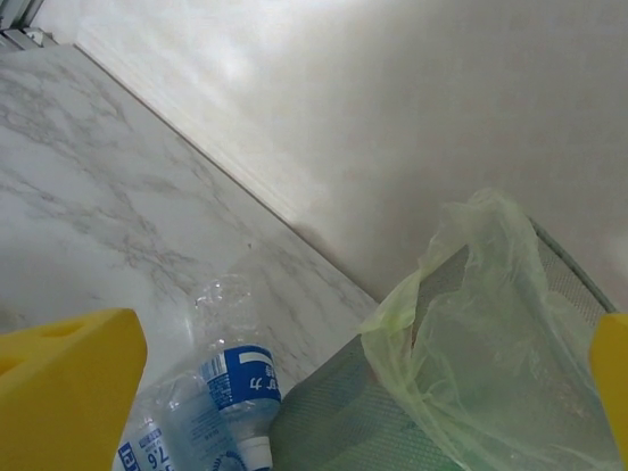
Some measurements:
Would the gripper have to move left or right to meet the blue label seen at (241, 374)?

Left.

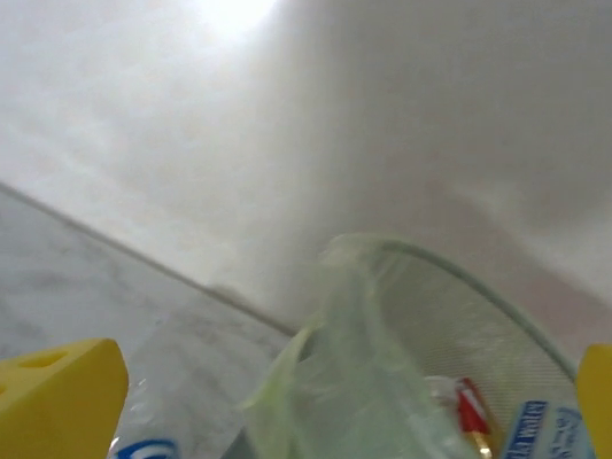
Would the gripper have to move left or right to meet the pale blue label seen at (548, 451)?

Right.

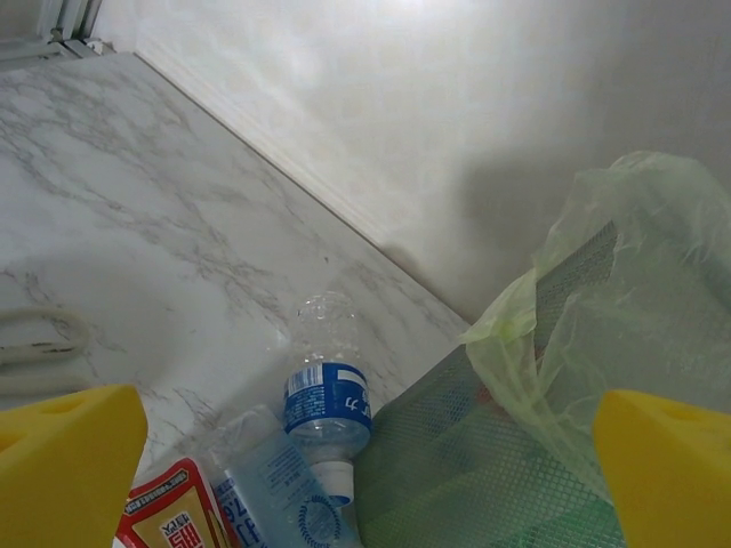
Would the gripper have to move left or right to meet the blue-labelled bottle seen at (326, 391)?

Left.

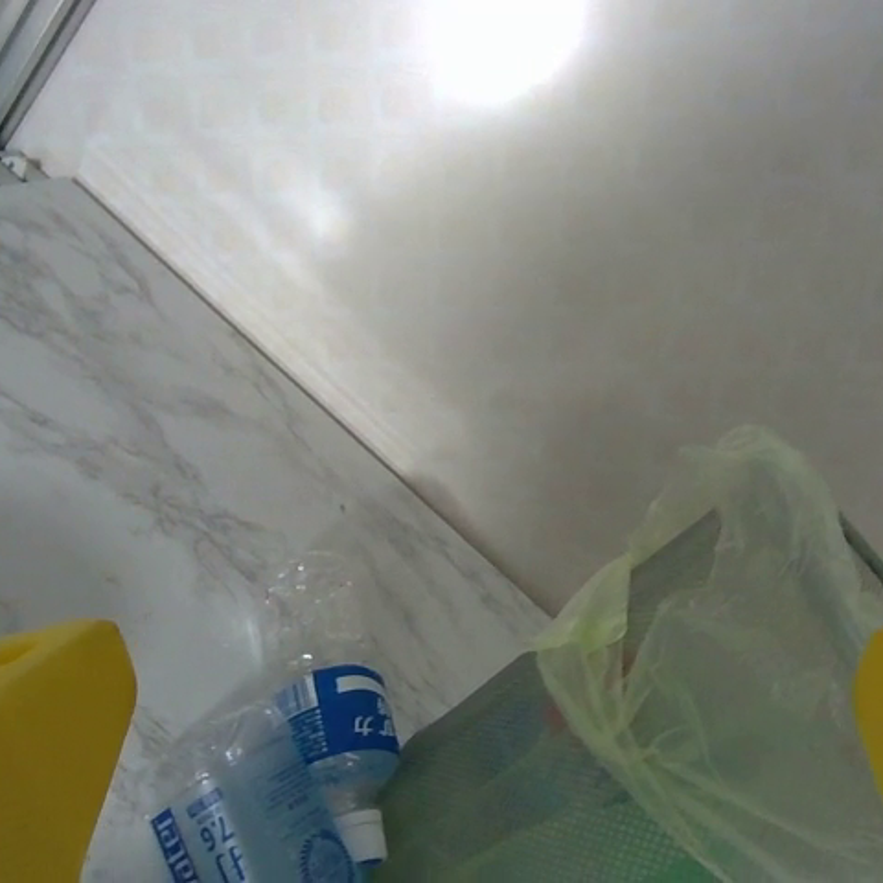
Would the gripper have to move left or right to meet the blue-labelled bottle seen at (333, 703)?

Left.

